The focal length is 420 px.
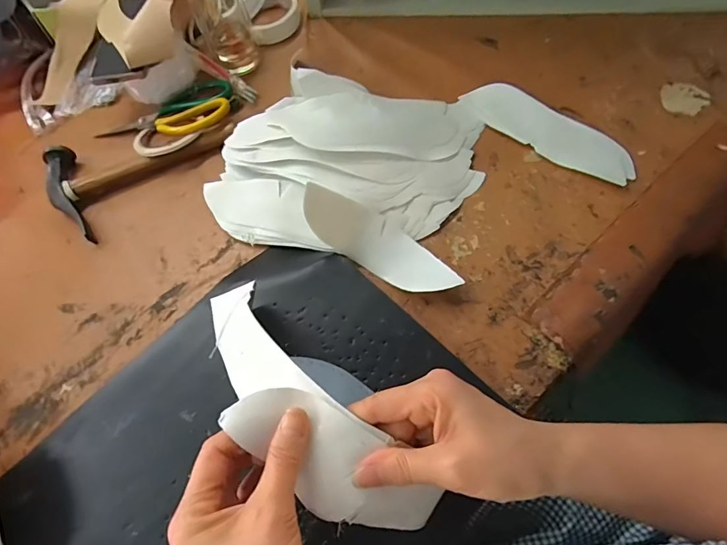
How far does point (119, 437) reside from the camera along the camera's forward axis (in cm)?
38.7

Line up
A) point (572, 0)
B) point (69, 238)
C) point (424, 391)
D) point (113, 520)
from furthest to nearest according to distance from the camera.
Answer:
point (572, 0)
point (69, 238)
point (113, 520)
point (424, 391)

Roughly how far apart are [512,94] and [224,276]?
39.7 centimetres

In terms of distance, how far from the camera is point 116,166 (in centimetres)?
54.4

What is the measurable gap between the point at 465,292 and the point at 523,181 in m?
0.15

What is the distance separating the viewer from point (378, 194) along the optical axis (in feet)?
1.49

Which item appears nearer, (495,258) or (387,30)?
(495,258)

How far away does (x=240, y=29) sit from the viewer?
57.1cm

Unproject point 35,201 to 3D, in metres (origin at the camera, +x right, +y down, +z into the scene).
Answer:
(-0.417, -0.090, 0.536)

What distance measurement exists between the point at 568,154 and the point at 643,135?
91 millimetres

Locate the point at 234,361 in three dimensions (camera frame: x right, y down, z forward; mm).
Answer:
(-101, 70, 329)

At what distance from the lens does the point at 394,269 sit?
1.463ft

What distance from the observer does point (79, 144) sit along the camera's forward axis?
1.866 ft

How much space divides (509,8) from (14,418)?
77.1 centimetres

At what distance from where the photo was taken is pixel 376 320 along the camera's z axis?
0.41 m

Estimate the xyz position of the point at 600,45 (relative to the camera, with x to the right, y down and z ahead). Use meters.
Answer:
(0.310, -0.296, 0.552)

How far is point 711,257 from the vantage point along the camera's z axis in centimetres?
96.8

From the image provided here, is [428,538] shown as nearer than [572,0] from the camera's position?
Yes

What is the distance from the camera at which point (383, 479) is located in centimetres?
25.2

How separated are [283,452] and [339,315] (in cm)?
17.5

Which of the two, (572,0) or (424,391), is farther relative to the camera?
(572,0)

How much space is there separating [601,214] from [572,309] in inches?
4.73

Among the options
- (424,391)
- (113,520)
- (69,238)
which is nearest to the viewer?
(424,391)
